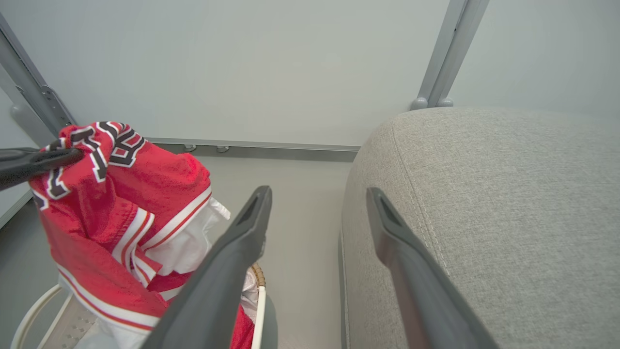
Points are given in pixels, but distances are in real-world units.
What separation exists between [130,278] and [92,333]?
0.28 m

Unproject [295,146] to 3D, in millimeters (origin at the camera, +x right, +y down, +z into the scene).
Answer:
(-42, -81, 703)

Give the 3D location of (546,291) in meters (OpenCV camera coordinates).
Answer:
(0.154, 0.076, 0.146)

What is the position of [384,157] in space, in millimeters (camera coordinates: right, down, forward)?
(94, -21, 298)

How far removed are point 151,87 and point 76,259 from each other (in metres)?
0.54

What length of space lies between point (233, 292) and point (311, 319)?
1.426ft

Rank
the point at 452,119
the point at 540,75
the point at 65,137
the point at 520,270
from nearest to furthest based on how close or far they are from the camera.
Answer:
the point at 520,270, the point at 65,137, the point at 452,119, the point at 540,75

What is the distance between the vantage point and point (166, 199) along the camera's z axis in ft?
0.75

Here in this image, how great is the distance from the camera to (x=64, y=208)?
168mm

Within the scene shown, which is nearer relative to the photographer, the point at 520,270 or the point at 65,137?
the point at 520,270

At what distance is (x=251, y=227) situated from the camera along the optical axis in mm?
84

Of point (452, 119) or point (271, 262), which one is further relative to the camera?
point (271, 262)

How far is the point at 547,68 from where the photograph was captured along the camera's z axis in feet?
1.71

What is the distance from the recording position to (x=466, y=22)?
1.553ft

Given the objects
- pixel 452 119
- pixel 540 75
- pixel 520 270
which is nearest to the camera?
pixel 520 270

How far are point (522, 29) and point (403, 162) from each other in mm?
493

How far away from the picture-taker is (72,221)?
171 millimetres

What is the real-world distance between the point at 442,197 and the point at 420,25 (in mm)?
433

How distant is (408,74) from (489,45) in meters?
0.17

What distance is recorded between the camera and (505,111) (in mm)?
315

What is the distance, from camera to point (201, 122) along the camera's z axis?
2.143ft

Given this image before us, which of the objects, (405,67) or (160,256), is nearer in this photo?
(160,256)

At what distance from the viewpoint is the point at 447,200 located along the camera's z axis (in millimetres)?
214
